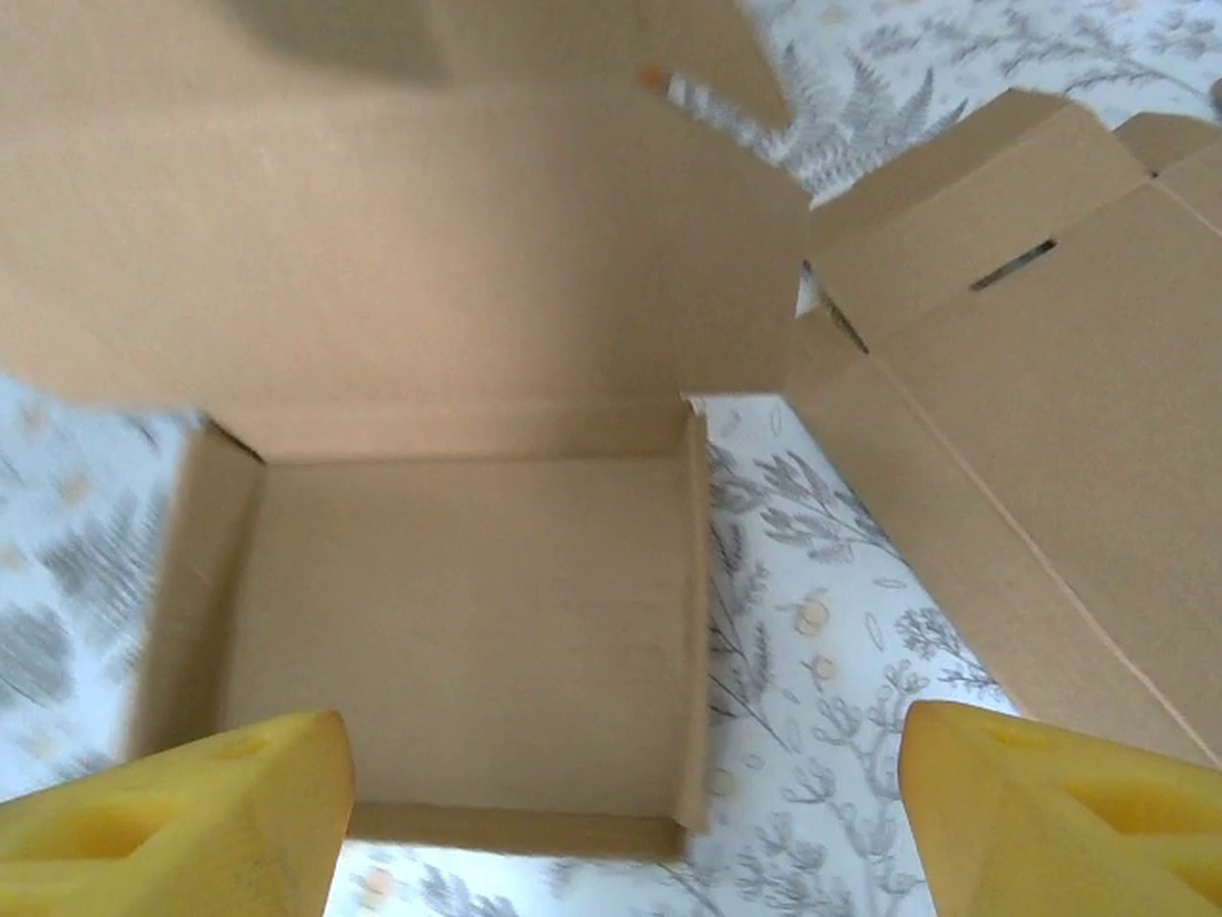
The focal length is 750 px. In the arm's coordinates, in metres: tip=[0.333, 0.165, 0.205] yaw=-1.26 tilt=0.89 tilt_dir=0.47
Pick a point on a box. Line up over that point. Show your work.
Box: pixel (1007, 386)
Spot straight below the gripper: (724, 783)
Error right in the image ≈ 0.119 m
Error up in the image ≈ 0.135 m
Image right, in the arm's axes = (cos(yaw), sin(yaw)) = (cos(-1.26), sin(-1.26)) = (0.306, -0.952)
Image up, in the arm's axes = (-sin(yaw), cos(yaw)) = (0.952, 0.306)
Move = error right × image right + error up × image up = 0.119 × (0.306, -0.952) + 0.135 × (0.952, 0.306) = (0.165, -0.072) m
Goal = tip + move = (0.333, 0.165) + (0.165, -0.072) = (0.498, 0.093) m
Distance to move = √(0.165² + (-0.072)²) = 0.180 m
Lined up already (within 0.02 m)? 0.180 ≥ 0.02, so no
